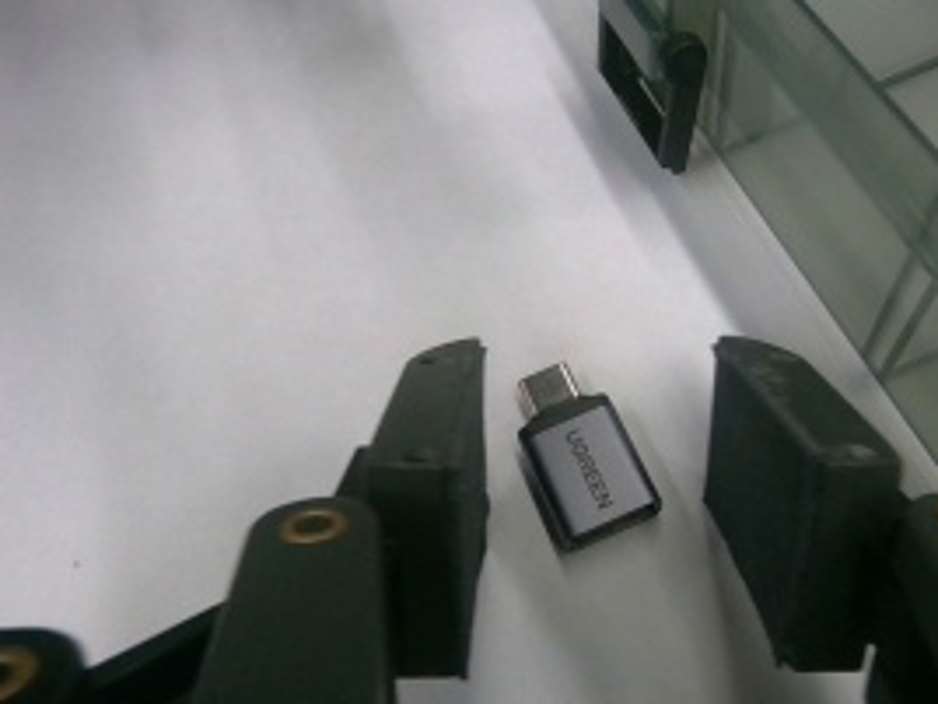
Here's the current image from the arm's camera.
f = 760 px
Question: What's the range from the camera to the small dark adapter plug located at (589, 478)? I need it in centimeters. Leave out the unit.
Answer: 10.3

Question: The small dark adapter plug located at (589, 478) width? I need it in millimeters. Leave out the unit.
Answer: 14

